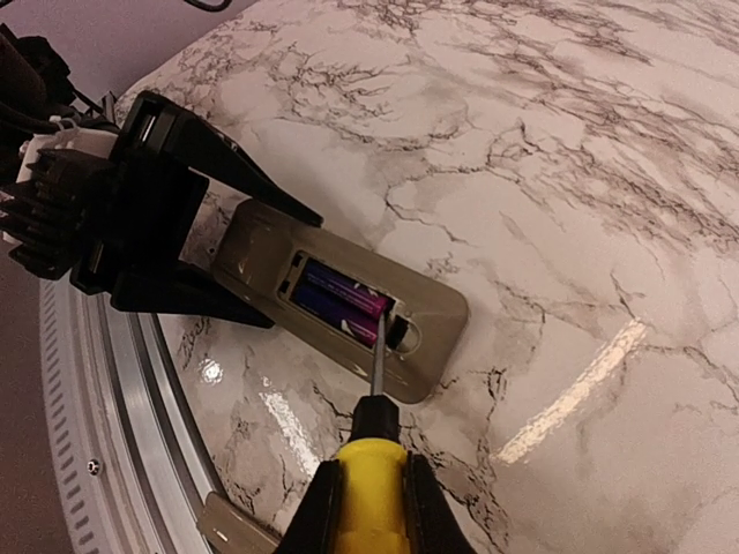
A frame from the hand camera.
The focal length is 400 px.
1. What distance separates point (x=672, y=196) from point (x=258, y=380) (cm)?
About 23.6 cm
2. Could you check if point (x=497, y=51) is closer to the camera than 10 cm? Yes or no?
No
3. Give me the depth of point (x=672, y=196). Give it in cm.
About 16.4 cm
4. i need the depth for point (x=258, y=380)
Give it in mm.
About 187 mm
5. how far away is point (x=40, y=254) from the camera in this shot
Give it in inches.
About 3.4 in
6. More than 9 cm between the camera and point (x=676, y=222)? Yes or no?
Yes
